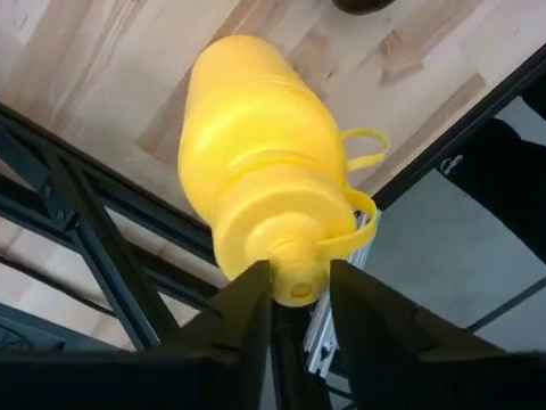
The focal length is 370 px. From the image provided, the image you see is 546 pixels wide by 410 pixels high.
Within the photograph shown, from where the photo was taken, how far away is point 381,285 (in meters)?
0.086

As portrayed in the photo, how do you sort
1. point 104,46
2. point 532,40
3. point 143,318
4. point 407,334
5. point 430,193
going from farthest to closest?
point 430,193 > point 532,40 > point 104,46 > point 143,318 > point 407,334

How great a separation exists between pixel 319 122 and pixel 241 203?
0.175 feet

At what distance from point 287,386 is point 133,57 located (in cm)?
25.3

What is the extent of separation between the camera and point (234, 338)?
2.40 inches

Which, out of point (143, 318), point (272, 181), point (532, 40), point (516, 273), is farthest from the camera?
point (516, 273)

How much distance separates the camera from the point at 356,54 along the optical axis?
10.29 inches

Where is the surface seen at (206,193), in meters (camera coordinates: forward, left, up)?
(0.141, 0.026, 0.005)

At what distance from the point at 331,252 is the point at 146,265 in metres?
0.250

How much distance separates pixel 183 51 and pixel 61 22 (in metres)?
0.076

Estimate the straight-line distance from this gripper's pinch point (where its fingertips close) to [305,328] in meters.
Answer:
0.219

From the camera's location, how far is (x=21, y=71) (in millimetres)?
242

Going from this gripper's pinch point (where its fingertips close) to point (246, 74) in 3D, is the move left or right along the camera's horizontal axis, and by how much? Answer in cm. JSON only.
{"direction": "left", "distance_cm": 2.1}

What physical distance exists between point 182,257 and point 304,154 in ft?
0.774

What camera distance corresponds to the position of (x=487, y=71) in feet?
0.917

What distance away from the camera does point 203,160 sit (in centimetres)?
13.7

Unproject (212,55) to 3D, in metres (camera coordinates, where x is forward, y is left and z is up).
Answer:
(0.216, 0.036, 0.088)

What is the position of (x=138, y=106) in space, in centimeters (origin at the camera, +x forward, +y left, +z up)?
(26.4, 9.7, 7.1)

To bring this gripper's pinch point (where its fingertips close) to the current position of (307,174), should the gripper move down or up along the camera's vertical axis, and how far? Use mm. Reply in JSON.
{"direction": "up", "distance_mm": 29}

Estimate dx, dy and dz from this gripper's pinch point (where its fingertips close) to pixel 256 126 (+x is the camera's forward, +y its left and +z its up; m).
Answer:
(0.026, 0.015, 0.049)

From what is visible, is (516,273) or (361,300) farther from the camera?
(516,273)

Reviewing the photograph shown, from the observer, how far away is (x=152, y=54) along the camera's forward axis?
0.246m

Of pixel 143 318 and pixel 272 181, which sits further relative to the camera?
pixel 143 318

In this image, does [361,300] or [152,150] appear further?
[152,150]

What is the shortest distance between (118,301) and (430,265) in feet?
5.299

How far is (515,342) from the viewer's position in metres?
2.038

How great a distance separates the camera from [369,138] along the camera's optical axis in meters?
0.299
